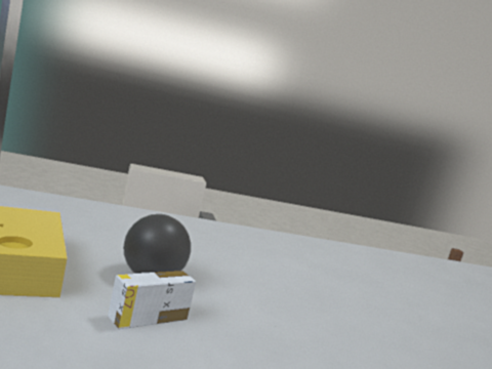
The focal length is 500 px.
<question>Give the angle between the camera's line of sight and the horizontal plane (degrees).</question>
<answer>11 deg</answer>
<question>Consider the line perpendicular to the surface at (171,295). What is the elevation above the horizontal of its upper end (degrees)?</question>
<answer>0 deg</answer>
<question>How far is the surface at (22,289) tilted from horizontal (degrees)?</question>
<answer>90 deg</answer>
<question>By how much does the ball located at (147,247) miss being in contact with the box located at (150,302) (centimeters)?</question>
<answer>2.9 centimeters</answer>
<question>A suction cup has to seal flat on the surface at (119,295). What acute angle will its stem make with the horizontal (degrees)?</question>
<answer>0 deg</answer>
